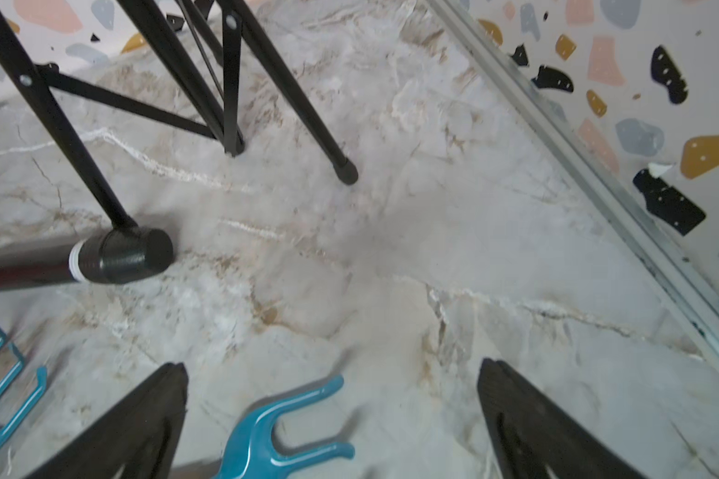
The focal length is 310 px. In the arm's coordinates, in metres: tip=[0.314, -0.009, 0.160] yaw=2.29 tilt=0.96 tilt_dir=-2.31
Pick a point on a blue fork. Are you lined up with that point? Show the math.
Blue fork: at (251, 458)
Spot straight below the gripper: (369, 378)
Gap right in the picture ≈ -0.080 m
Gap up in the picture ≈ -0.046 m
Picture right, in the arm's axes = (cos(yaw), sin(yaw)) = (cos(2.29), sin(2.29)) = (-0.659, 0.752)
Picture up, in the arm's axes = (-sin(yaw), cos(yaw)) = (-0.752, -0.659)
Move = gap right × picture right + gap up × picture up = -0.080 × (-0.659, 0.752) + (-0.046) × (-0.752, -0.659) = (0.087, -0.030) m
Target = tip + move = (0.314, -0.009) + (0.087, -0.030) = (0.401, -0.039) m
Length of the move = √(0.087² + (-0.030)²) = 0.092 m
Lined up (within 0.02 m)? 0.092 ≥ 0.02, so no
